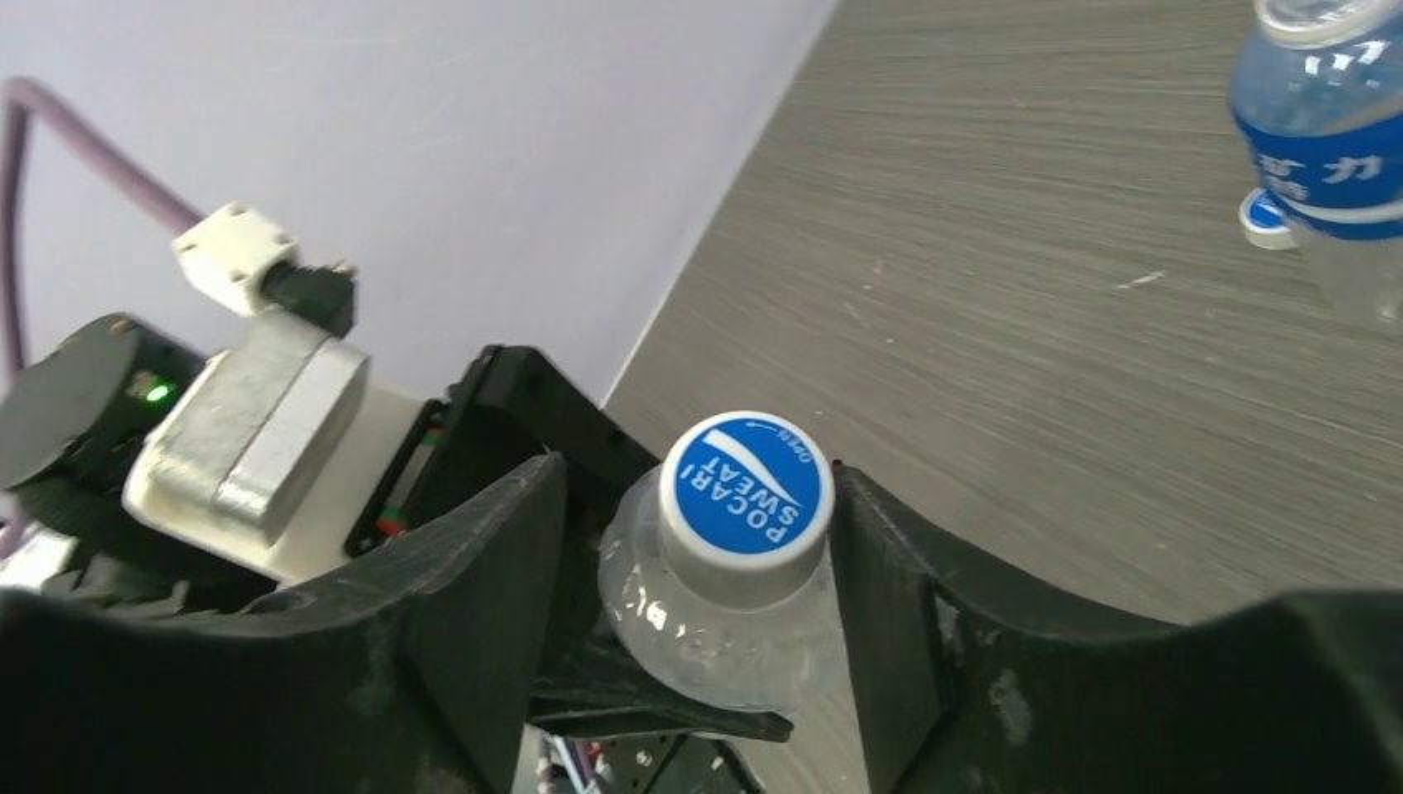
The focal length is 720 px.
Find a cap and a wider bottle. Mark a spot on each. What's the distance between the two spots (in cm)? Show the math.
Cap: pixel (746, 478), depth: about 12.0 cm
Wider bottle: pixel (713, 553), depth: about 11.4 cm
Gap across the image: about 1.3 cm
Depth gap = 12.0 - 11.4 = 0.6 cm
Straight-line distance = sqrt(gap across the image^2 + depth gap^2) = sqrt(1.3^2 + 0.6^2) = 1.4 cm
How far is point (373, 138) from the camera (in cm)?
62.2
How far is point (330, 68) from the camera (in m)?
0.588
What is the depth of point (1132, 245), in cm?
39.9
